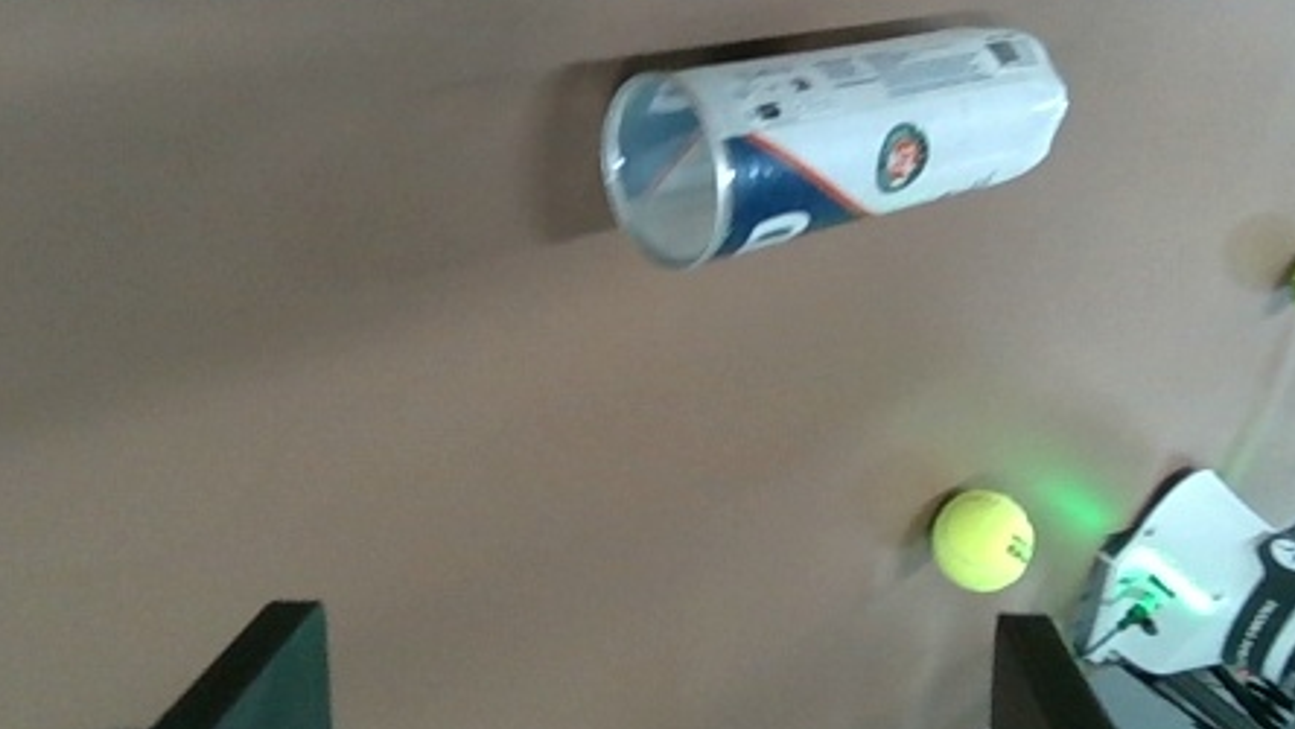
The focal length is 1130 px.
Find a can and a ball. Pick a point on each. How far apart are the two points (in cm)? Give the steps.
Can: pixel (745, 156), depth ~ 41.2 cm
Ball: pixel (978, 529), depth ~ 74.3 cm
Offset across the image ~ 26.9 cm
Depth offset = 74.3 - 41.2 = 33.1 cm
Distance = sqrt(offset across the image**2 + depth offset**2) = sqrt(26.9**2 + 33.1**2) = 42.7 cm
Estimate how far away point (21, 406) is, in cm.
34.8
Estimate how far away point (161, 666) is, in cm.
42.6
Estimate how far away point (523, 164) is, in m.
0.429
